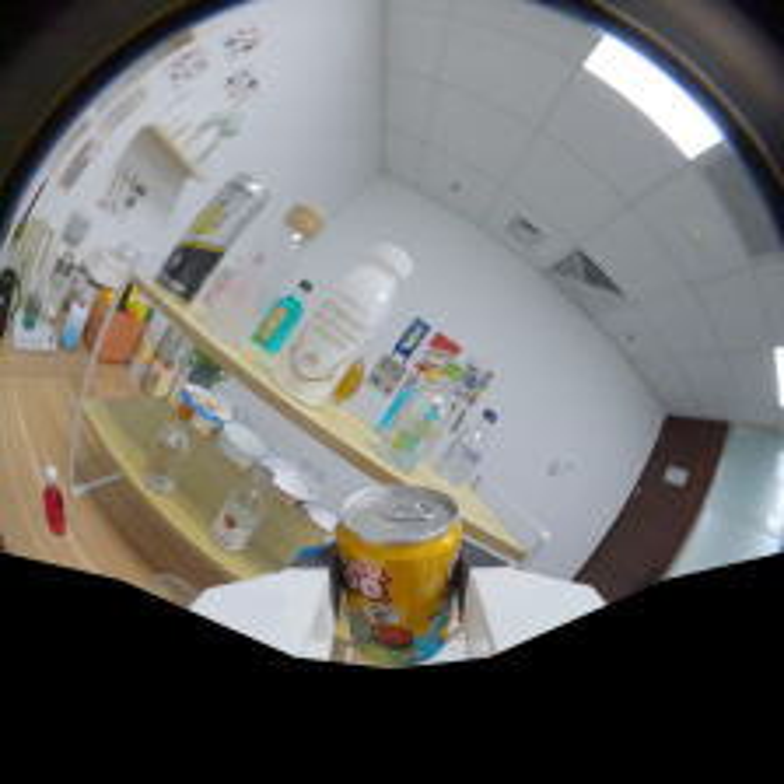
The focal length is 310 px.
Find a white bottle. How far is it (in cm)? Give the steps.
Location: (316, 358)
Edges: (322, 304), (367, 337)
Apparent size = sqrt((367 - 322)**2 + (337 - 304)**2) = 56 px
Actual size ~ 4.4 cm
Depth = focal length * actual size / apparent size = 310 * 4.4 / 56 = 24.4 cm
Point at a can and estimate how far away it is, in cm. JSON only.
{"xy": [397, 544], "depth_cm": 8.5}
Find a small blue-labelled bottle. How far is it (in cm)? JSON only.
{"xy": [281, 320], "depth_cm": 34.0}
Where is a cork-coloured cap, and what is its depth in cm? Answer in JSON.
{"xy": [309, 222], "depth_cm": 23.7}
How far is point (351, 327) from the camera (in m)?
0.230
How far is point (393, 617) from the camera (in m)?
0.086
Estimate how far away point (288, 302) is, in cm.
34.1
